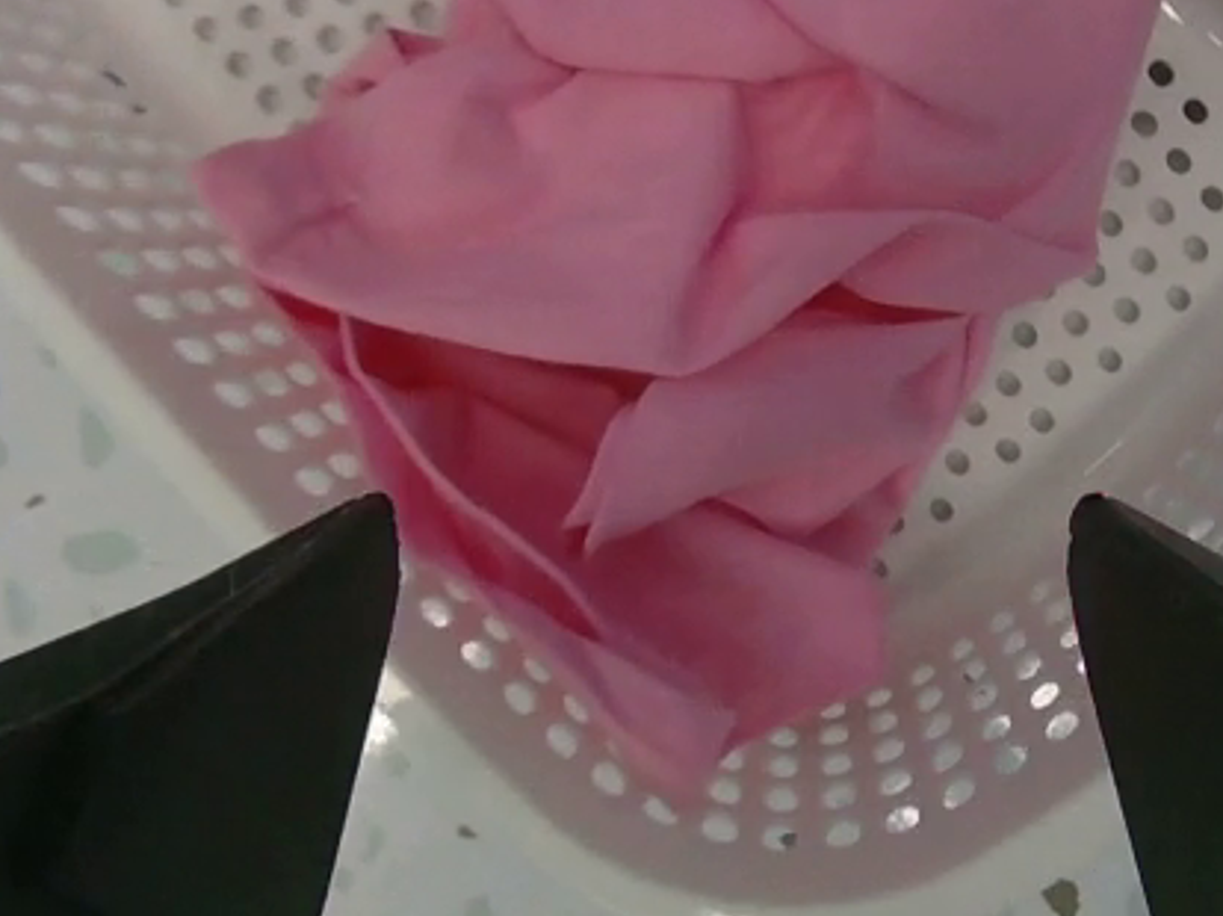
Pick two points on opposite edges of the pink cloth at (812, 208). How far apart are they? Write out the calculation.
Real size ≈ 16.5 cm
Edges: (333, 92), (1077, 273)
Apparent size = √((1077 − 333)² + (273 − 92)²) = 766 px
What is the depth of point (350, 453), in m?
0.236
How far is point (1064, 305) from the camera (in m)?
0.274
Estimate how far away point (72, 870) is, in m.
0.078
